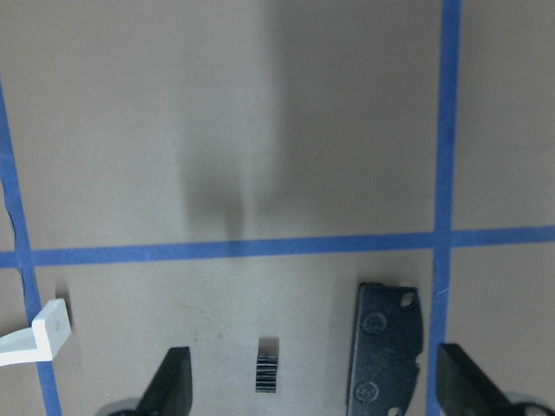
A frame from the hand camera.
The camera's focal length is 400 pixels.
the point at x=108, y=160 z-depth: 21.9 cm
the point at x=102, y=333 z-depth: 24.1 cm
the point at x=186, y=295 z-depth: 23.6 cm
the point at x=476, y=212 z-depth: 22.7 cm
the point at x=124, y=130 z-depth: 21.5 cm
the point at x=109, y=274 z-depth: 23.3 cm
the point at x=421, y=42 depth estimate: 20.6 cm
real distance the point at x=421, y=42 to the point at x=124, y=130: 16.2 cm
